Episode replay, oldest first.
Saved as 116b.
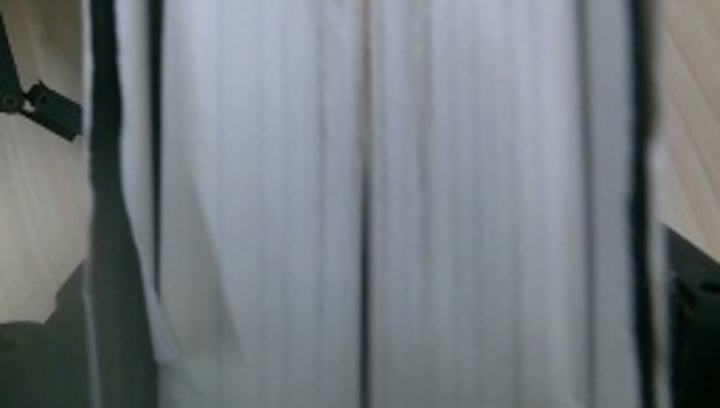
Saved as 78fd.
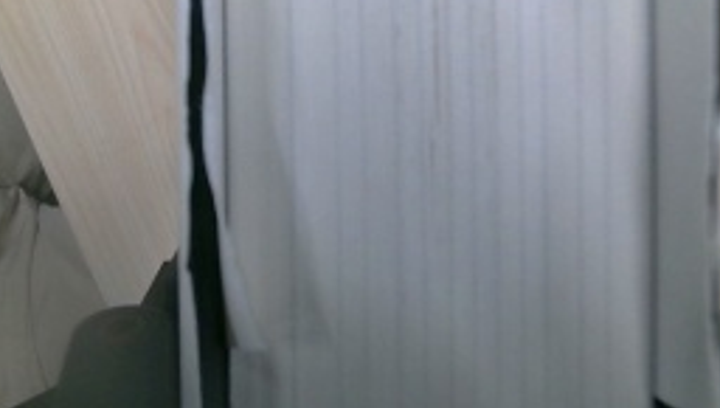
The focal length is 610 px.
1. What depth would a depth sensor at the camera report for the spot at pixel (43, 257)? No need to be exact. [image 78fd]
Around 382 mm.
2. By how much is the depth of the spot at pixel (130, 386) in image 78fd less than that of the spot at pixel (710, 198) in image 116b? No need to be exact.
189 mm.
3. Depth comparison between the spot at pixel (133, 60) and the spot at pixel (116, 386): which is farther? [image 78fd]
The spot at pixel (133, 60).
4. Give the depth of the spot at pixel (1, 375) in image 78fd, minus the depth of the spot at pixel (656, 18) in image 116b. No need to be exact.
90 mm.
